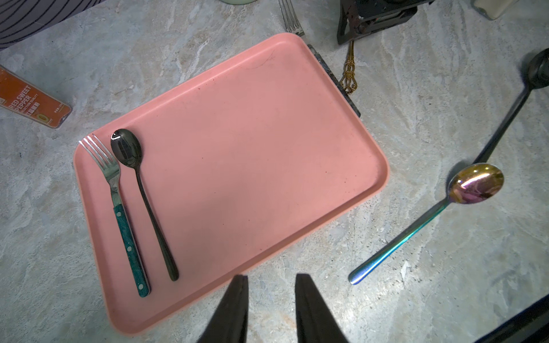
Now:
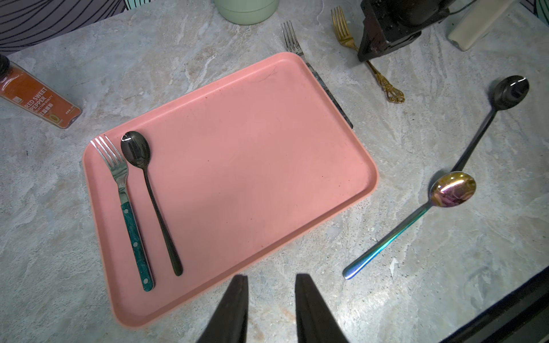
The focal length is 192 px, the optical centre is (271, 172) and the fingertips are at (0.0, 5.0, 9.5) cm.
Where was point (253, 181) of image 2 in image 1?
[250, 179]
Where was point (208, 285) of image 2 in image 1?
[206, 291]
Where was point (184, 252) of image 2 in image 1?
[179, 256]
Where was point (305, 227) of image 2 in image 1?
[307, 228]
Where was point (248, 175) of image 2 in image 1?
[245, 172]
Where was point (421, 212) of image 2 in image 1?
[438, 210]
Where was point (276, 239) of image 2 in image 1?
[276, 241]
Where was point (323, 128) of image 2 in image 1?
[327, 118]
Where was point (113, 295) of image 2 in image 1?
[109, 301]
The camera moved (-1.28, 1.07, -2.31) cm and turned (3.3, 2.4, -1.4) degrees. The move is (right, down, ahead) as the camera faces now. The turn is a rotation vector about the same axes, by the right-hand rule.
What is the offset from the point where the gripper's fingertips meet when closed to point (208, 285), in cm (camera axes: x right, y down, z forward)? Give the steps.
In image 1: (206, 291)
Lens distortion: small
Corrected for the turn = (206, 291) rotated by (-3.3, -2.4, 1.4) degrees = (191, 307)
Parallax in y = 307 - 285 = 22 px
Pixels from centre = 307 - 172 = 135 px
Depth = (focal length * move down - pixels from centre * move ahead) / parallax = (192 * 1.07 - 135 * (-2.31)) / 22 = (205.44 - (-311.85)) / 22 = 517.29 / 22 = 23.5 cm
Right of the camera ~ -7.7 cm
Down from the camera ~ 12.9 cm
Offset = (right, down, depth) - fingertips = (-7.7, 12.9, 23.5) - (0.0, 5.0, 9.5) = (-7.7, 7.9, 14.0) cm
Would closing now pinch that exact spot? no
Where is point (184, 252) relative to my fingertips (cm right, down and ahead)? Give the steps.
In image 1: (179, 256)
Lens distortion: small
Corrected for the turn = (179, 256) rotated by (-3.3, -2.4, 1.4) degrees = (164, 269)
Parallax in x = 164 - 184 = -20 px
Pixels from centre = 164 - 271 = -107 px
Depth = (focal length * move right - pixels from centre * move ahead) / parallax = (192 * (-1.28) - (-107) * (-2.31)) / (-20) = (-245.76 - 247.17) / (-20) = -492.93 / (-20) = 24.6 cm
Right of the camera ~ -11.3 cm
Down from the camera ~ 9.5 cm
Offset = (right, down, depth) - fingertips = (-11.3, 9.5, 24.6) - (0.0, 5.0, 9.5) = (-11.3, 4.5, 15.1) cm
Would closing now pinch that exact spot? no
